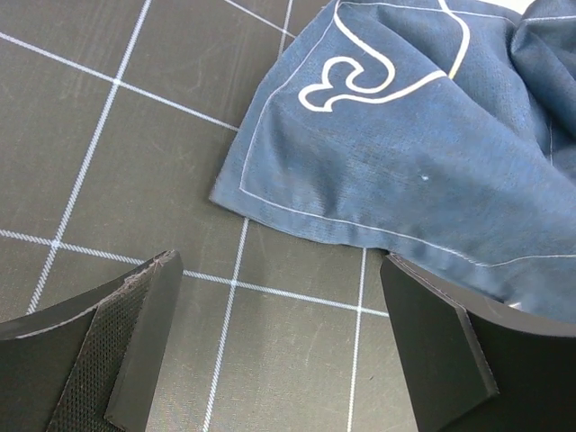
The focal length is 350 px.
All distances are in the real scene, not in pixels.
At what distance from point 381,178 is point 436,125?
0.049 m

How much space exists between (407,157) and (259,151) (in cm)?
9.6

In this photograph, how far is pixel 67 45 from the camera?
0.701 feet

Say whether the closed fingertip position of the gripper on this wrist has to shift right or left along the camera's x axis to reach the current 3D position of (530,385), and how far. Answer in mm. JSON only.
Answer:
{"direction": "right", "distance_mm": 46}

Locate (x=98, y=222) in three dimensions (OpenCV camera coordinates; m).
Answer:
(-0.108, 0.003, 0.200)

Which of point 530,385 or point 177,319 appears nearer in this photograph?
point 530,385

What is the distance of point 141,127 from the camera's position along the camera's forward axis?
0.224 metres

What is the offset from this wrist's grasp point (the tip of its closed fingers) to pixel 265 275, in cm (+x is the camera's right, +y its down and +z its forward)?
(-1.3, 2.1, 9.1)

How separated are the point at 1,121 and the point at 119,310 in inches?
6.46

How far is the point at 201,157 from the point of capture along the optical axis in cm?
23.8

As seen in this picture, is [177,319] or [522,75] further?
[522,75]

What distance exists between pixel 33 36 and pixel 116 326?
0.674ft

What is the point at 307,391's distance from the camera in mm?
235

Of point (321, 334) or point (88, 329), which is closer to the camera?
point (88, 329)

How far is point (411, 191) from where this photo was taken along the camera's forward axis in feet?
0.772

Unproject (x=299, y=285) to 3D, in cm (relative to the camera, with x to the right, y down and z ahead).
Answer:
(0.7, 4.8, 25.0)

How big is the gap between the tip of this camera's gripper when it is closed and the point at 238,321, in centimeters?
9.4

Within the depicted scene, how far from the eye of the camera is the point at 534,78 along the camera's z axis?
28.9 centimetres

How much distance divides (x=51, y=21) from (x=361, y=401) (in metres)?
0.322

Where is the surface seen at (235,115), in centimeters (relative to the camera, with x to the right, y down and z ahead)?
(-3.9, -7.5, 25.8)

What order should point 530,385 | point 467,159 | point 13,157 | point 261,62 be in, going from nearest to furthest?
point 530,385 → point 13,157 → point 467,159 → point 261,62

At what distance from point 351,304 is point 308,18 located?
0.251 metres

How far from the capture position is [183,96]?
0.242 m

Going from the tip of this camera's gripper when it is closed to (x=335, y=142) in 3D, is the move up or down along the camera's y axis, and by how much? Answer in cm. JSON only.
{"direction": "up", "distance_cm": 6.6}

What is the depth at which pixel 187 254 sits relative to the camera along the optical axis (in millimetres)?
219

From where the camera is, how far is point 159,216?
0.216 m

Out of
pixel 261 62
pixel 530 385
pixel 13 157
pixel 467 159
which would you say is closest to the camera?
pixel 530 385
